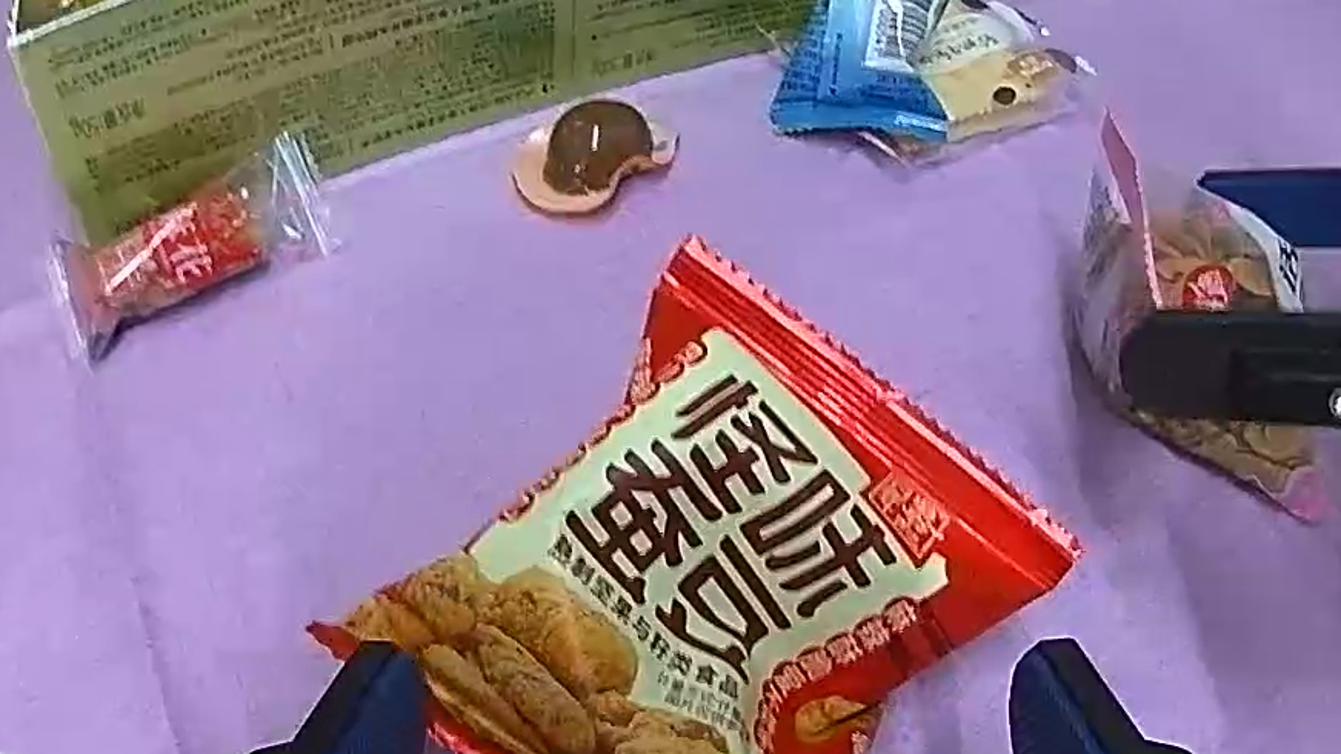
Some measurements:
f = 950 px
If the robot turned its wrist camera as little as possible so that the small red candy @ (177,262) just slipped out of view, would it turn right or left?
right
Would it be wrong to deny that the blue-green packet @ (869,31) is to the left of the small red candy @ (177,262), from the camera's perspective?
no
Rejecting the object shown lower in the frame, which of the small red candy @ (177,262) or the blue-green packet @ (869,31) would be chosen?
the blue-green packet
